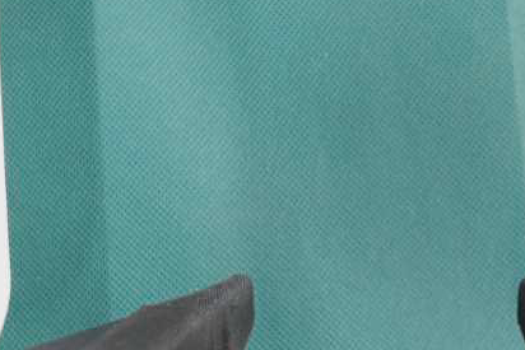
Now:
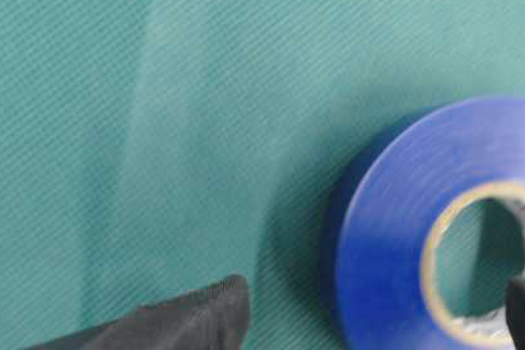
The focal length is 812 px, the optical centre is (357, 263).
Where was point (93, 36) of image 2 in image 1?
[471, 10]
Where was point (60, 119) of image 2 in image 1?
[465, 72]
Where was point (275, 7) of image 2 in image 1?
out of view
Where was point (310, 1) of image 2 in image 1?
out of view
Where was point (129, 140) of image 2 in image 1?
[514, 73]
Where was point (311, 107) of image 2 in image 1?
out of view
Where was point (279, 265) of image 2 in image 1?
out of view
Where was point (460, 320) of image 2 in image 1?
out of view
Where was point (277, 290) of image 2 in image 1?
out of view
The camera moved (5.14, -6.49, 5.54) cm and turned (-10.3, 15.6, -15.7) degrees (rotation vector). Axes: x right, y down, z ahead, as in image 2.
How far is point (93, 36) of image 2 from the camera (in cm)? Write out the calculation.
In image 1: (471, 10)
Lens distortion: small
With the camera's turn undone = (471, 10) rotated by (10.3, -15.6, 15.7) degrees = (340, -143)
Shift in x = 340 - 93 = 247 px
Pixels from centre = 340 - 357 = -17 px
Depth = (focal length × move right - pixels from centre × move ahead) / shift = (812 × 5.14 - (-17) × 5.54) / 247 = (4173.68 - (-94.18)) / 247 = 4267.86 / 247 = 17.3 cm
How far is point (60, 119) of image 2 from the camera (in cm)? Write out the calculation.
In image 1: (465, 72)
Lens distortion: small
With the camera's turn undone = (465, 72) rotated by (10.3, -15.6, 15.7) degrees = (316, -79)
Shift in x = 316 - 60 = 256 px
Pixels from centre = 316 - 357 = -41 px
Depth = (focal length × move right - pixels from centre × move ahead) / shift = (812 × 5.14 - (-41) × 5.54) / 256 = (4173.68 - (-227.14)) / 256 = 4400.82 / 256 = 17.2 cm
